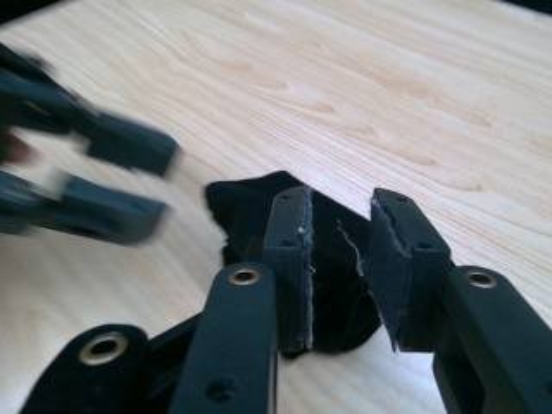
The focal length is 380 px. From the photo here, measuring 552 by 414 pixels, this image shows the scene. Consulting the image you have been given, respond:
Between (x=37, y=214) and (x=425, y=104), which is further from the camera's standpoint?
(x=425, y=104)

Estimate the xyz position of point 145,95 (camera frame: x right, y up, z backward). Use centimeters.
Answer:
(-10.4, 9.0, -31.1)

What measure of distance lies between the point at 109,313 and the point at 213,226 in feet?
0.227

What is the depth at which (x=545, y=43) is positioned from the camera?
11.99 inches

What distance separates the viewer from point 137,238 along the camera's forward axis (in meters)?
0.155

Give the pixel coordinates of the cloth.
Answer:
(333, 259)

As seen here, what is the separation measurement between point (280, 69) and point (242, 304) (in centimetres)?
28.7

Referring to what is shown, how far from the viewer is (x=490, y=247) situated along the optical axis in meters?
0.195

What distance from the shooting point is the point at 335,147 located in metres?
0.255

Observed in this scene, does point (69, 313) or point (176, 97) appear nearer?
point (69, 313)

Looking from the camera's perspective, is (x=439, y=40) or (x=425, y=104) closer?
(x=425, y=104)

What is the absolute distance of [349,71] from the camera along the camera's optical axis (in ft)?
1.004

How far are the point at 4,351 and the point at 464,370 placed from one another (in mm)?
214

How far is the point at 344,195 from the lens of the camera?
0.229 metres

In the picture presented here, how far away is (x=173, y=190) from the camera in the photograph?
24.6 cm

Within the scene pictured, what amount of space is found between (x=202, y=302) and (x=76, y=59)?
11.11 inches

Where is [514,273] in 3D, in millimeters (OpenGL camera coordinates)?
(125, -35, -185)

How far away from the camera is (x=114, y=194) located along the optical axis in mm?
146
